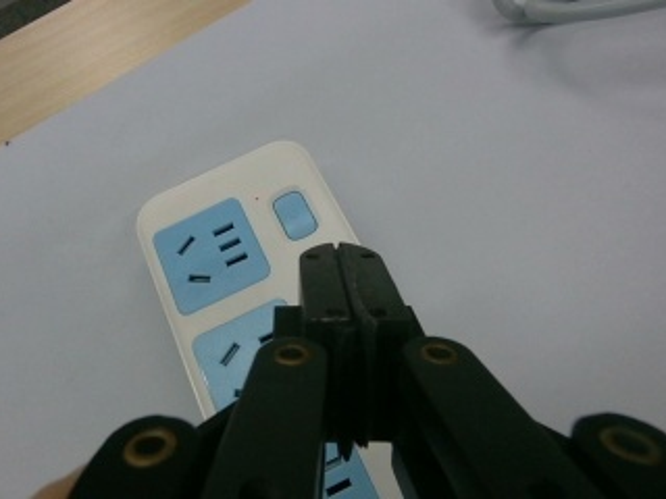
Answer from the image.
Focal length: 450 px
Which is the more distant of the small blue rocker switch at <294, 215> and the point at <485, 398>? Answer: The small blue rocker switch at <294, 215>.
Which is the more distant of the point at <596, 119> and the point at <327, 202>? Answer: The point at <596, 119>.
how far between the point at <327, 202> and the small blue rocker switch at <294, 215>
[m] Answer: 0.013 m.
